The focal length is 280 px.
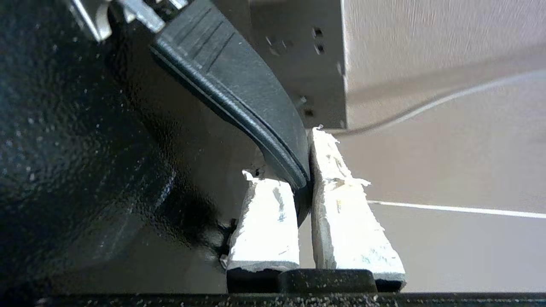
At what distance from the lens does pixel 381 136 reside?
0.38m

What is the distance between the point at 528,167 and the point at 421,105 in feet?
0.65

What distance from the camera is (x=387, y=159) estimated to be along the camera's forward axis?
1.381ft

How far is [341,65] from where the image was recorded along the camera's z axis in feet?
0.94

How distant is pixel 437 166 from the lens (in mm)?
413

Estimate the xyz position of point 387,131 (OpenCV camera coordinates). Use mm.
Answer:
(151, -32, 369)

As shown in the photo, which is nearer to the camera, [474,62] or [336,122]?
[474,62]

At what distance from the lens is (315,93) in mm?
329

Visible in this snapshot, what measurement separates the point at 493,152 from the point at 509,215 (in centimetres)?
19.3

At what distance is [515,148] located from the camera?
1.134ft

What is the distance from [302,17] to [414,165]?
29.3 cm

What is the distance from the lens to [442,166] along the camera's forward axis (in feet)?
1.34

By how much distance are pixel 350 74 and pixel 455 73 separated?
10.3 cm

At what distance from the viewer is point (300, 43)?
0.28m

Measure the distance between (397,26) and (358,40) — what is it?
3.6 cm

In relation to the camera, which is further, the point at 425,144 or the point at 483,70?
the point at 425,144

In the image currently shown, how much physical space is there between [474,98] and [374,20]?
0.484 feet

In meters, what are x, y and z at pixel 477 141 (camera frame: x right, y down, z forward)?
(0.262, -0.017, 0.349)

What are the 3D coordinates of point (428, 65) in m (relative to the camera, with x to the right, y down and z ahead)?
(0.154, -0.090, 0.272)

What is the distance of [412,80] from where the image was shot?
0.29 meters
